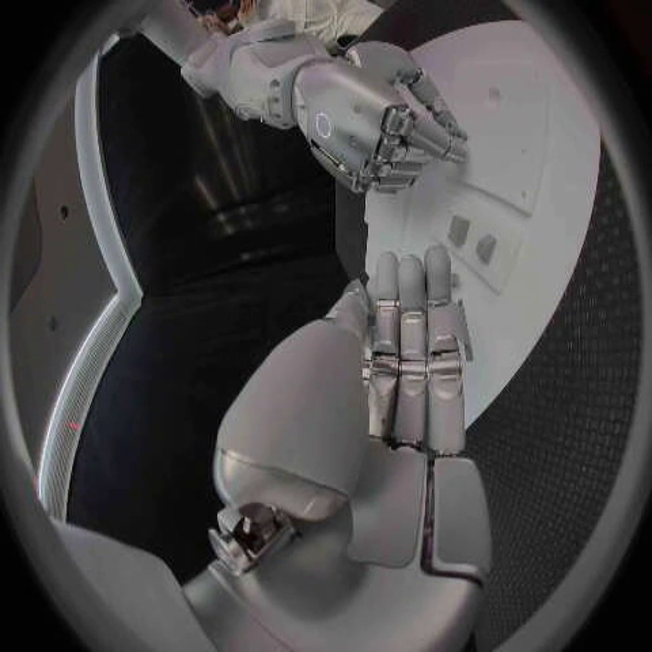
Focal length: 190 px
the spot at pixel <467, 226> observed depth: 5.9 inches.
the spot at pixel <495, 319> depth value: 5.5 inches.
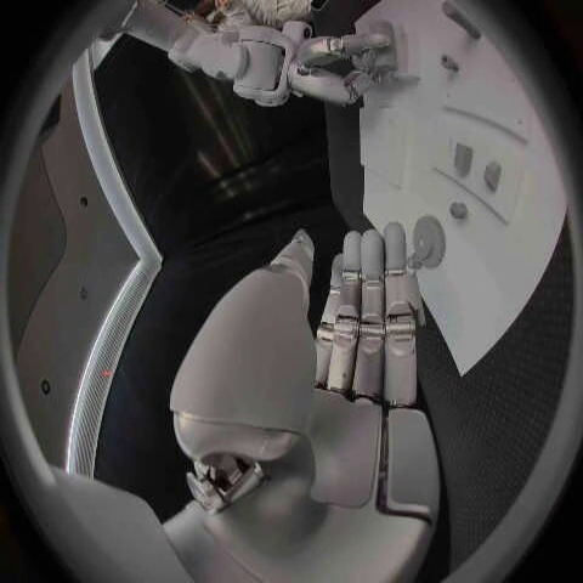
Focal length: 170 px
the spot at pixel <381, 139> observed depth: 9.3 inches.
the spot at pixel <408, 152> depth value: 7.2 inches.
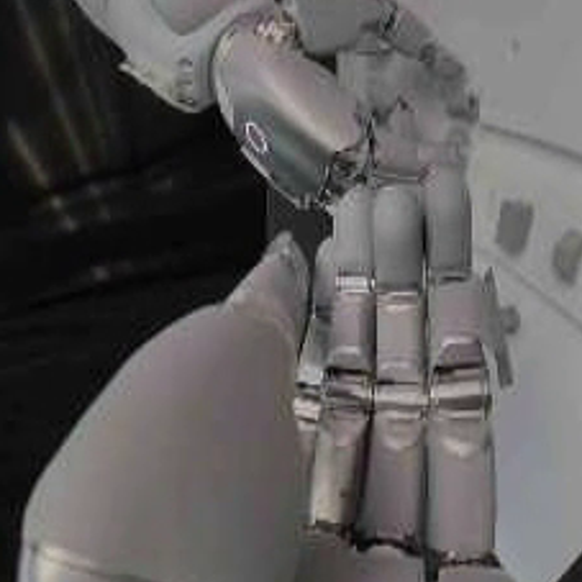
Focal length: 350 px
the spot at pixel <473, 21> observed depth: 7.6 inches.
the spot at pixel <521, 406> depth value: 7.9 inches.
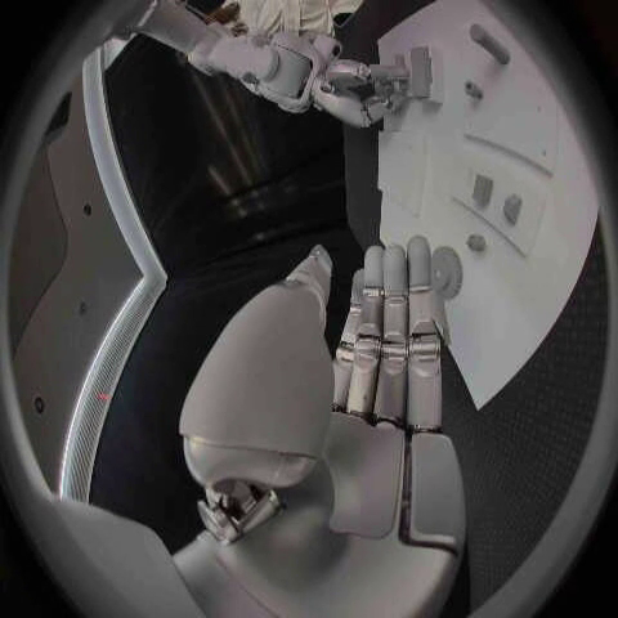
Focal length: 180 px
the spot at pixel <398, 164> observed depth: 10.4 inches.
the spot at pixel <461, 205> depth value: 6.0 inches.
